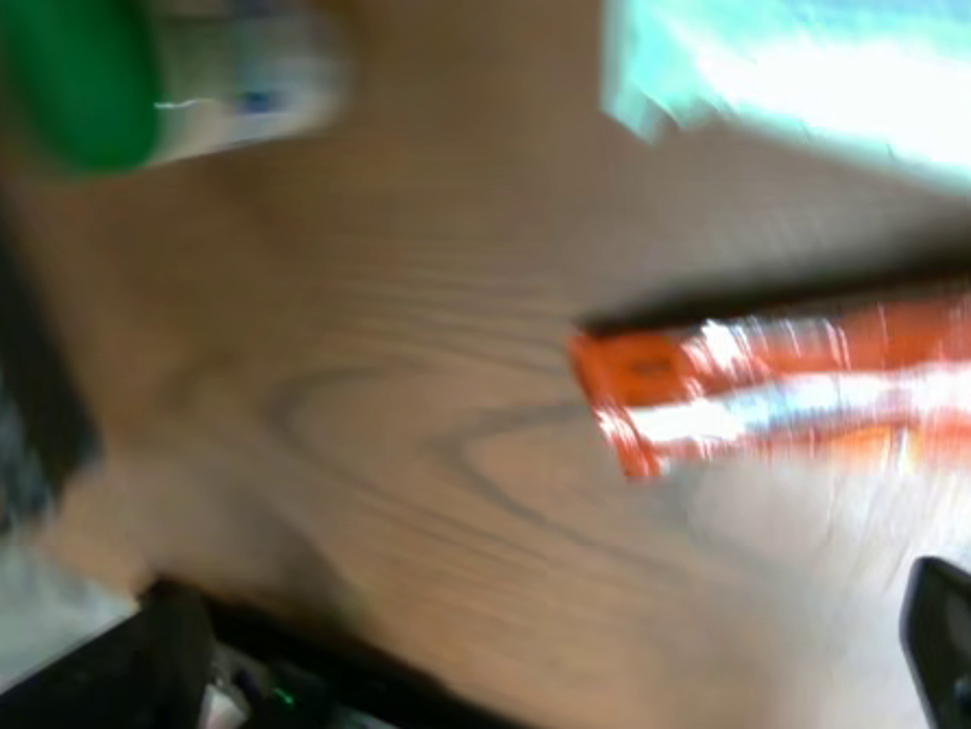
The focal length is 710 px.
[request] Estimate the sideways and vertical offset of the round green lid from the gripper's line of sight. (Unit: millimetres) Return JSON. Positive means right and down.
[reply] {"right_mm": -112, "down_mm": -77}
[request] How much does the wrist need to advance for the fingertips to be even with the round green lid, in millimetres? Return JSON.
[reply] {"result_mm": 114}
